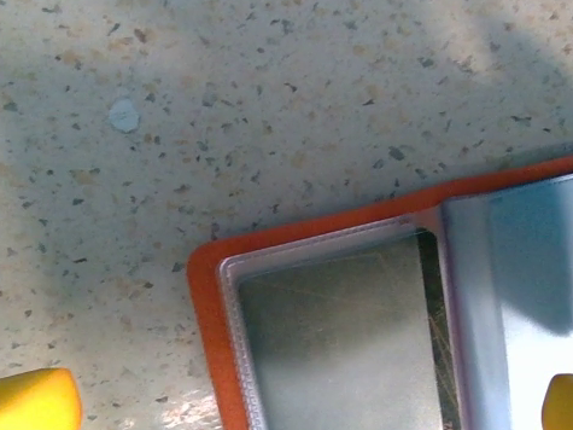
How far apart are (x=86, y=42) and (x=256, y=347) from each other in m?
0.089

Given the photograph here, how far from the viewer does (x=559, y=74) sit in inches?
5.38

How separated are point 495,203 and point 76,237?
0.112m

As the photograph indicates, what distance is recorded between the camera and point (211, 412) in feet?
0.434

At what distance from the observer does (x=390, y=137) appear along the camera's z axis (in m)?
0.131

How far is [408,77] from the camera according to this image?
129 millimetres

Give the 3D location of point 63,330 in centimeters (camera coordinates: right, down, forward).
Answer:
(-5.8, 3.0, 12.3)

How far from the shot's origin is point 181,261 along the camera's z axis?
0.413 feet

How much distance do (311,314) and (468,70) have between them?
0.082 meters

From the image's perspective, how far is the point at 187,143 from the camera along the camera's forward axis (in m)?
0.122

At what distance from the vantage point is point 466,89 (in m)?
0.133

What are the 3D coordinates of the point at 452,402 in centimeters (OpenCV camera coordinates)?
(5.1, 5.7, 13.9)

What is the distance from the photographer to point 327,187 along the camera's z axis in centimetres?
13.0

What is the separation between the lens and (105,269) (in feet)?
0.403

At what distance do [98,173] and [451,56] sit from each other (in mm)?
100

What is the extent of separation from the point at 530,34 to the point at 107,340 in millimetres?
146

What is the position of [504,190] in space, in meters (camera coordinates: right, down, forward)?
(0.062, -0.007, 0.131)

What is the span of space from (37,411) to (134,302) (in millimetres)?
45
